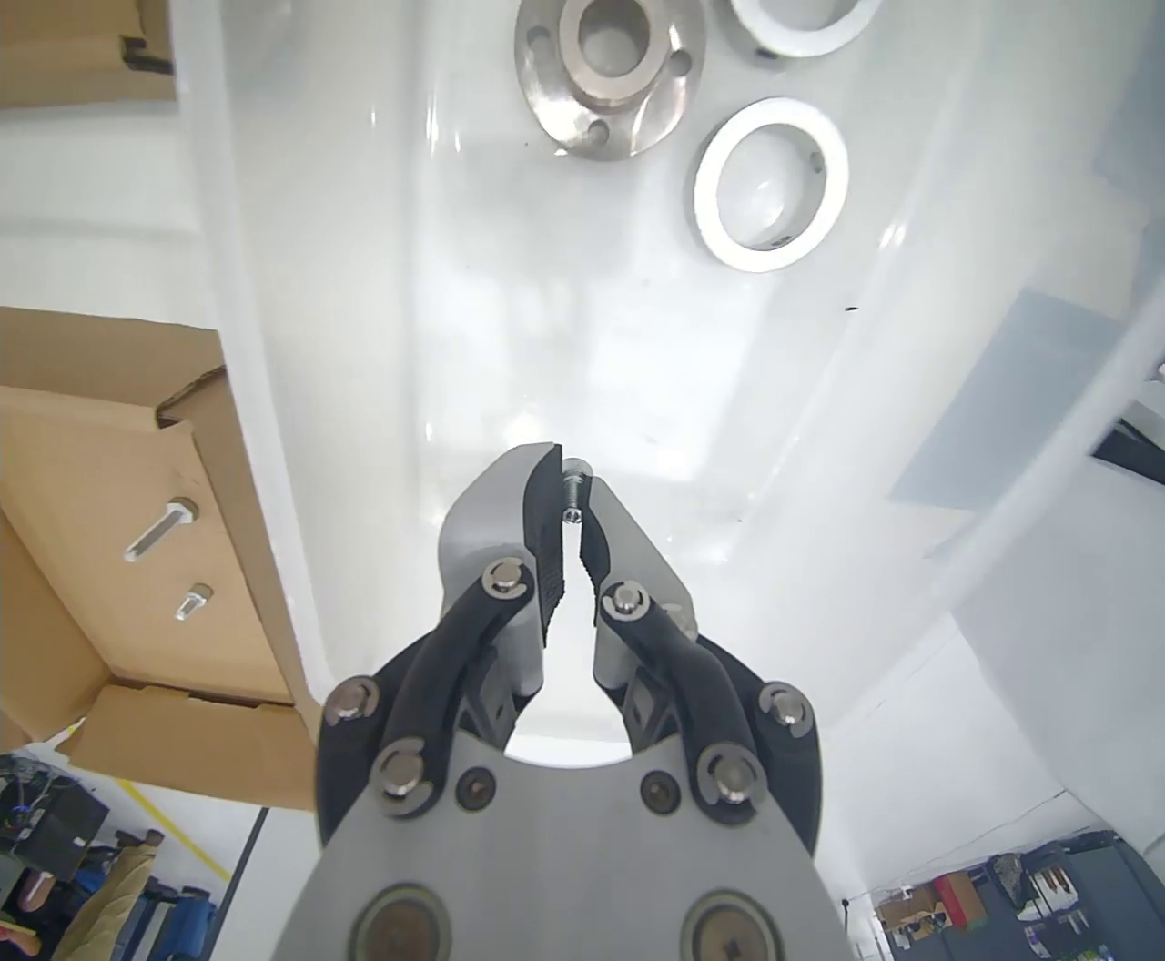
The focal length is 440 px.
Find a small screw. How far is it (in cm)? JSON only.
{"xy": [575, 497], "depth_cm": 13.6}
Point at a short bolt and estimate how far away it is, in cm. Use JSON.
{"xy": [195, 602], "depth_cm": 25.5}
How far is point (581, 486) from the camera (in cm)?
13.5
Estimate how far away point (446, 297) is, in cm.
16.9
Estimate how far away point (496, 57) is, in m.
0.128
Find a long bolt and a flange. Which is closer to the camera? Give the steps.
Long bolt: at (161, 531), depth ≈ 21.4 cm
Flange: at (551, 88), depth ≈ 12.8 cm
Comparison: 12.8 < 21.4
Closer: flange
